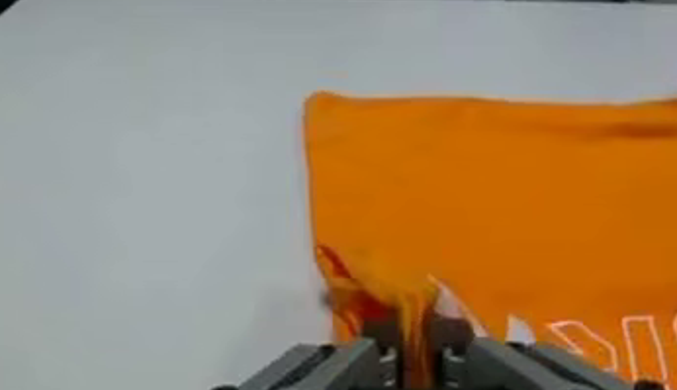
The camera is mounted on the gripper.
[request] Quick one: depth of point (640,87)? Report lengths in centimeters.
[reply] Approximately 54.5 cm.
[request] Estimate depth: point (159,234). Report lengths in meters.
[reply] Approximately 0.370 m.
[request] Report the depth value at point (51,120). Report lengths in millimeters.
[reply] Approximately 481 mm.
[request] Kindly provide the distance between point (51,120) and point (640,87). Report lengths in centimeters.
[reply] Approximately 47.8 cm.
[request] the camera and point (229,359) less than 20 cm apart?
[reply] No.
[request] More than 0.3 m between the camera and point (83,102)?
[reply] Yes.
